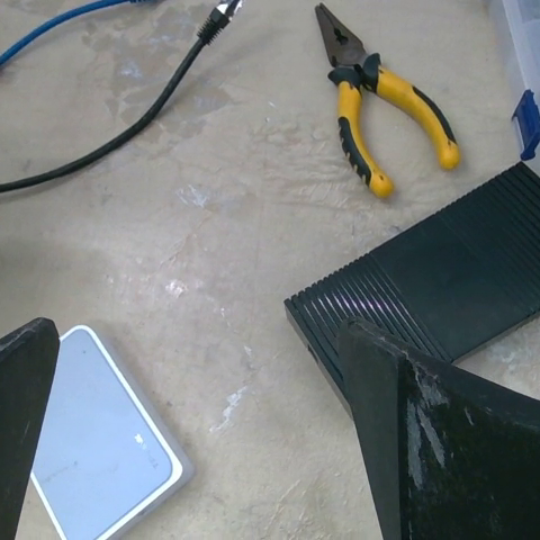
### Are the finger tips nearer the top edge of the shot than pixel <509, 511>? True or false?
true

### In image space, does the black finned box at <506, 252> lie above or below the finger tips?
above

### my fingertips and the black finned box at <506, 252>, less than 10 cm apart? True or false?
false

